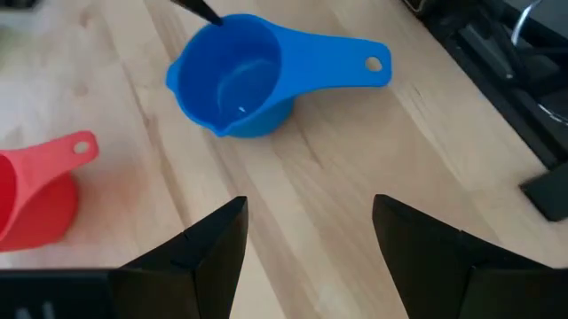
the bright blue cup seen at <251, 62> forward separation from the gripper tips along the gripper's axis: 14.6 cm.
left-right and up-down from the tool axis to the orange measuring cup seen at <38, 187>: Left 19.2 cm / down 3.3 cm.
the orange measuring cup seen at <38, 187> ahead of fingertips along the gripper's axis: 9.2 cm.
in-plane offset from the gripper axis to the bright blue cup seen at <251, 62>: Left 3.8 cm / up 5.2 cm.
